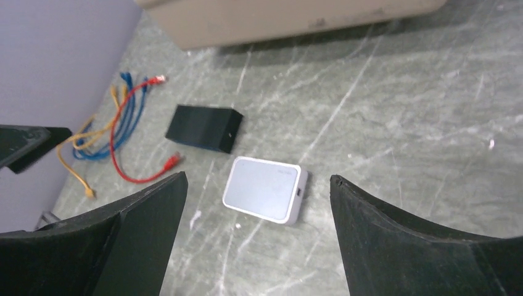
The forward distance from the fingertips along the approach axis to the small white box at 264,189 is 9.1 cm.
